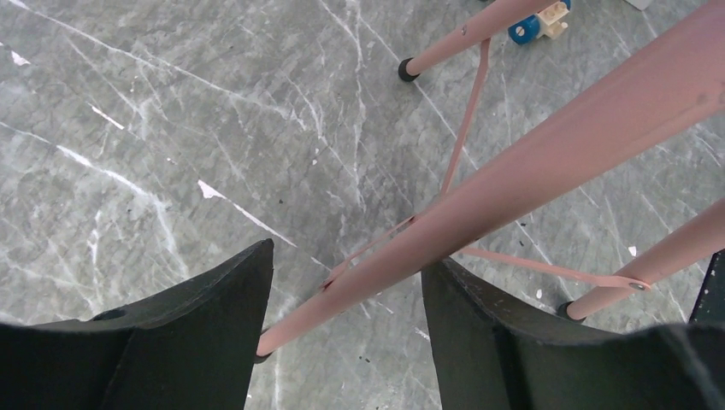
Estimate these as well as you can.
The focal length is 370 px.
1. In a straight line, how far is the pink leg located at <660, 93> from the fingertips?
Options: 11.1 centimeters | 5.2 centimeters
11.1 centimeters
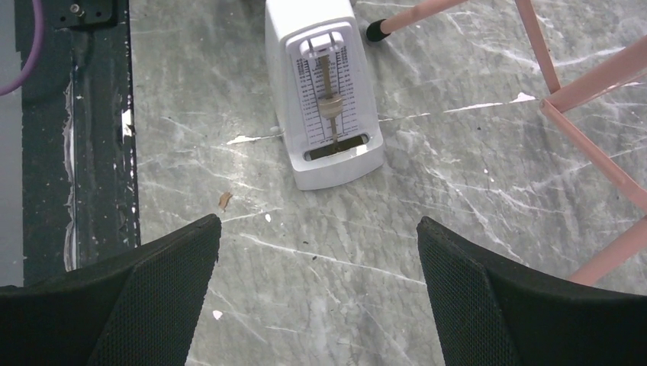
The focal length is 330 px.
2. In a straight line, how far is the white metronome from the fingertips?
Options: 15.1 centimeters | 8.3 centimeters
8.3 centimeters
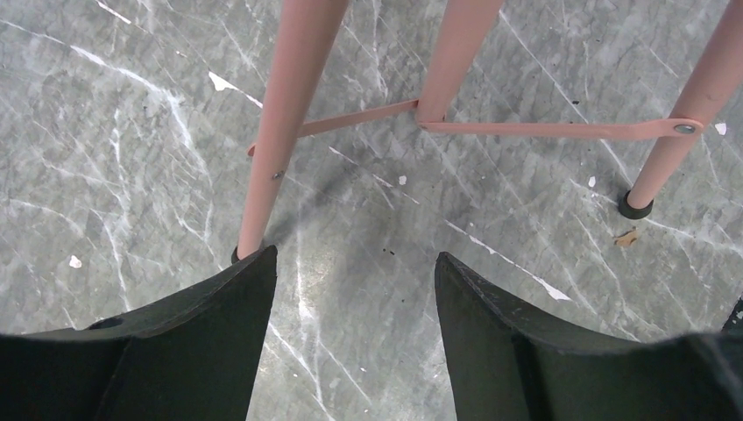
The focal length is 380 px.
3. In a straight line, how far is the pink leg located at <716, 79> from the fingertips?
Options: 7.7 centimeters | 4.1 centimeters | 27.1 centimeters | 14.5 centimeters
14.5 centimeters
